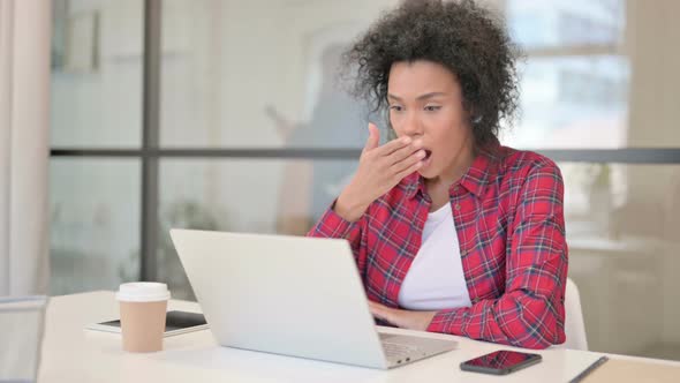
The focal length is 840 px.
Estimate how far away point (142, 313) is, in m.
1.24
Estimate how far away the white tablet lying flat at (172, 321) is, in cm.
145.4
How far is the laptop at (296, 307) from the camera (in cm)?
115.7
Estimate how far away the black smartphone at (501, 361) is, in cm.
117.1
